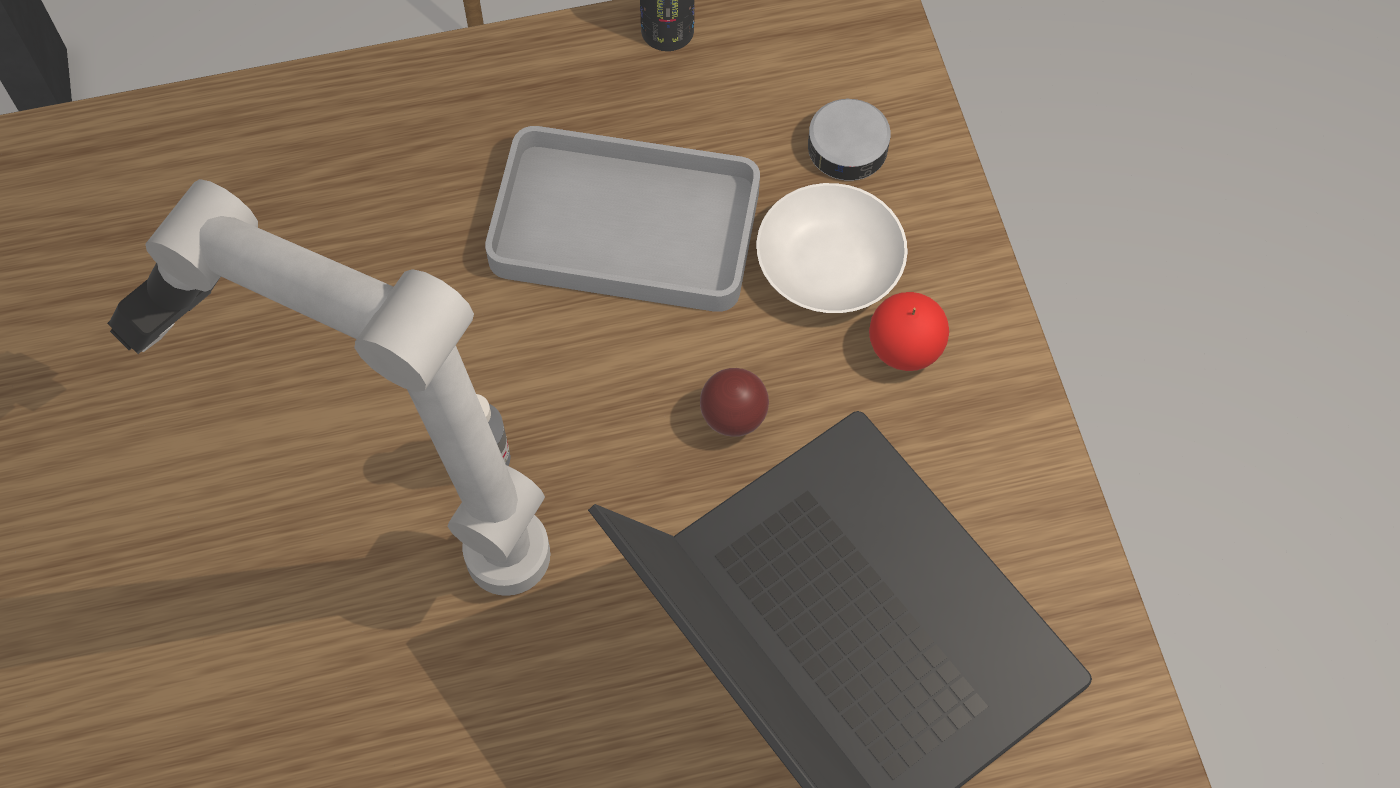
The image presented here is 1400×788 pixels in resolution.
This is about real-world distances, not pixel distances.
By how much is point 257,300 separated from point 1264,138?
1.92 m

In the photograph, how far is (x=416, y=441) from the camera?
168.6cm

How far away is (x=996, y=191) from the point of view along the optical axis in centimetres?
293.7

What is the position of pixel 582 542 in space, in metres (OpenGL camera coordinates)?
(-0.111, -0.141, -1.641)

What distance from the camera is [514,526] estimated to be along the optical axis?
150.9 centimetres

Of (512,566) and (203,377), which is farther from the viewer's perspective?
(203,377)

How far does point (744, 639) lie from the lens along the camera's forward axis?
154.3 cm

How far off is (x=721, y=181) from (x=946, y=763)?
0.65 metres

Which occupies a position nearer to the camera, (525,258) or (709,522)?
(709,522)

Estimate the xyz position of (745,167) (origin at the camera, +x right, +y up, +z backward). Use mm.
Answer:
(47, 235, -1798)

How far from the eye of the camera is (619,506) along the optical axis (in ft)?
5.44

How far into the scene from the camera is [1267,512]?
105.60 inches

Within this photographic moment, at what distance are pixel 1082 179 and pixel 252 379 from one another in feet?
5.54

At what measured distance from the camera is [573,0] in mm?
3109

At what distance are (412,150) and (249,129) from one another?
17.7 cm

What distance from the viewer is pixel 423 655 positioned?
159.1cm

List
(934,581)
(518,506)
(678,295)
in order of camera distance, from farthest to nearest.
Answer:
(678,295), (934,581), (518,506)
